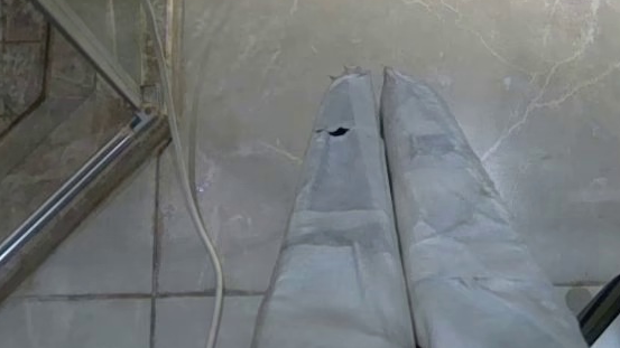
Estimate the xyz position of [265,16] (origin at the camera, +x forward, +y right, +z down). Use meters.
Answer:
(0.800, -0.050, -0.174)

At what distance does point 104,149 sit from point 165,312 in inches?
6.80

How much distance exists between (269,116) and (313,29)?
0.359ft

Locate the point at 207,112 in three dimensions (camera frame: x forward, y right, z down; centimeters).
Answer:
(78.0, -10.9, -6.6)

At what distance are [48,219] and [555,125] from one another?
20.55 inches

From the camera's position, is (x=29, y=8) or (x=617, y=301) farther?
(x=29, y=8)

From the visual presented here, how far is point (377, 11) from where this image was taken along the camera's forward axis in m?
0.798

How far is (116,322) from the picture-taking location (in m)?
0.732

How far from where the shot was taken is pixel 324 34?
2.607 ft

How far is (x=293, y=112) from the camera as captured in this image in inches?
30.61

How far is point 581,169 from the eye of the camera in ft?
2.492

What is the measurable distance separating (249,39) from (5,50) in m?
0.262

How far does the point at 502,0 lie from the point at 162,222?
0.437m

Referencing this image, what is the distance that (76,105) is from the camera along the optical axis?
2.477 ft

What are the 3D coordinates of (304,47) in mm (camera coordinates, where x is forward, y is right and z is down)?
(792, -6, -138)

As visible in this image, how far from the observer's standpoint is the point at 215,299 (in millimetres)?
737

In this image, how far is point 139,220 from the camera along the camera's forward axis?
75.6 centimetres

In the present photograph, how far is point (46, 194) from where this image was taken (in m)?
0.731

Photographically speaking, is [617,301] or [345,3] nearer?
[617,301]

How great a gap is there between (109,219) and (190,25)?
0.748ft
